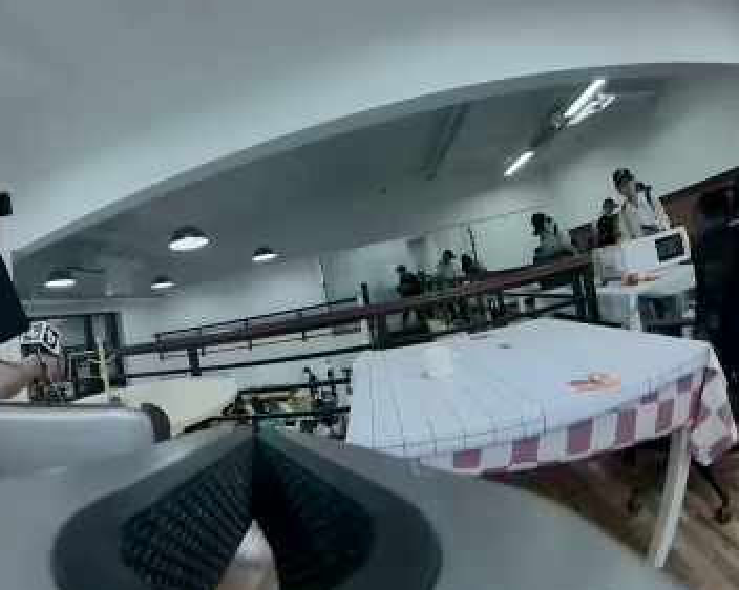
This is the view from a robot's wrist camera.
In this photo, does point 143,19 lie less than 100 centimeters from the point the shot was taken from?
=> no
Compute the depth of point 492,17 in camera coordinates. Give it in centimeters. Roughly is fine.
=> About 179 centimeters.
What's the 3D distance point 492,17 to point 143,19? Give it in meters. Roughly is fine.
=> 2.69 meters or so.
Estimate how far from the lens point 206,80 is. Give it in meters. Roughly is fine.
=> Close to 1.78 meters.
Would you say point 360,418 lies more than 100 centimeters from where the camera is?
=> no
